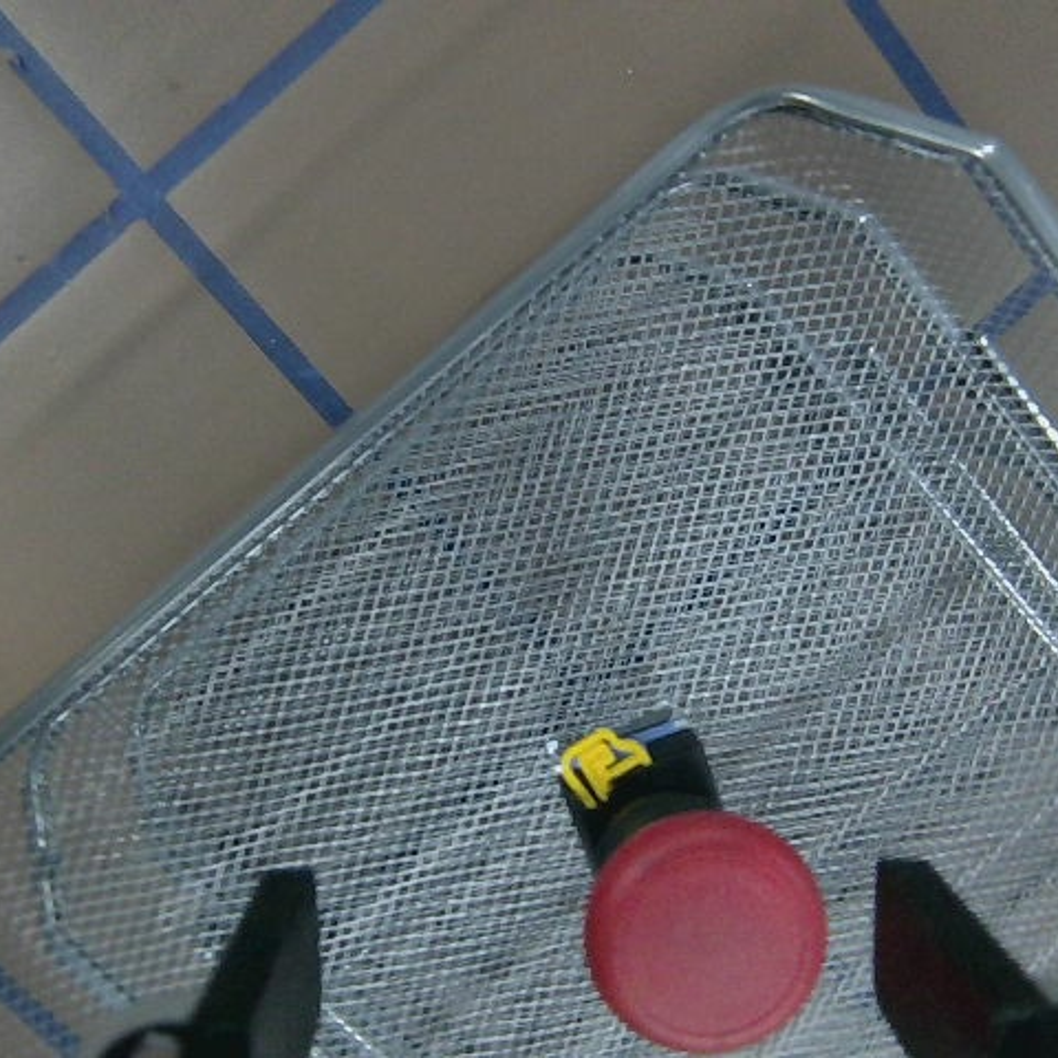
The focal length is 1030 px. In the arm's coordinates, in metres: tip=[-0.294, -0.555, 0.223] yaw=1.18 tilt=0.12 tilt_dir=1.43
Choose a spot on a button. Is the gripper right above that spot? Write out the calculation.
Button: pixel (697, 918)
Spot straight below the gripper: (485, 646)
Gap right in the picture: about 0.020 m
Gap up in the picture: about -0.009 m
Picture right, in the arm's axes = (cos(yaw), sin(yaw)) = (cos(1.18), sin(1.18)) = (0.381, 0.925)
Picture up, in the arm's axes = (-sin(yaw), cos(yaw)) = (-0.925, 0.381)
Move = gap right * picture right + gap up * picture up = 0.020 * (0.381, 0.925) + (-0.009) * (-0.925, 0.381) = (0.016, 0.015) m
New position = tip + move = (-0.294, -0.555) + (0.016, 0.015) = (-0.278, -0.540) m
Length of the move = sqrt(0.016^2 + 0.015^2) = 0.022 m
Lined up (within 0.02 m)? 0.022 >= 0.02, so no
